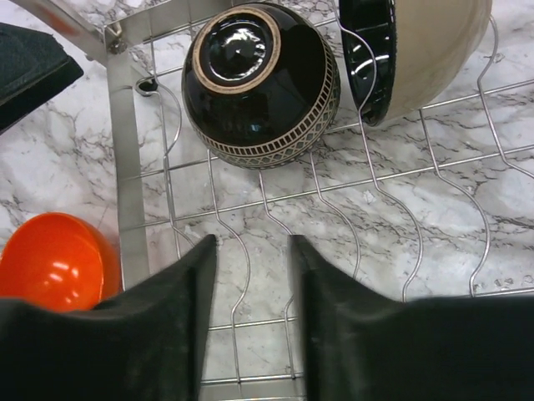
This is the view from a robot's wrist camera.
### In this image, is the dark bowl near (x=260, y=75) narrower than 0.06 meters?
No

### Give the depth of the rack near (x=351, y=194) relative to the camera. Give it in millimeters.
The depth is 264 millimeters.

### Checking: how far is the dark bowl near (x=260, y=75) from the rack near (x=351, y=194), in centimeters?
Close to 12.7 centimeters.

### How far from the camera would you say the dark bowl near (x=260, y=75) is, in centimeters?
The depth is 18.0 centimeters.

